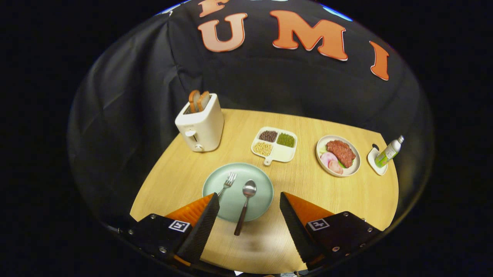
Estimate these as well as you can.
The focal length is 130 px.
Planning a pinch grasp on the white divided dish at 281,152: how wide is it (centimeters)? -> Best guess: 16.4 centimeters.
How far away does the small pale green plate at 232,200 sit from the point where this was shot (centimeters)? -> That's 32.5 centimeters.
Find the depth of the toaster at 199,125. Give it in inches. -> Roughly 13.9 inches.
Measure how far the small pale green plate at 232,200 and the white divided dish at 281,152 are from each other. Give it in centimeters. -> The distance is about 24.8 centimeters.
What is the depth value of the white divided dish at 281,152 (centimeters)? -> 43.5 centimeters from the camera.
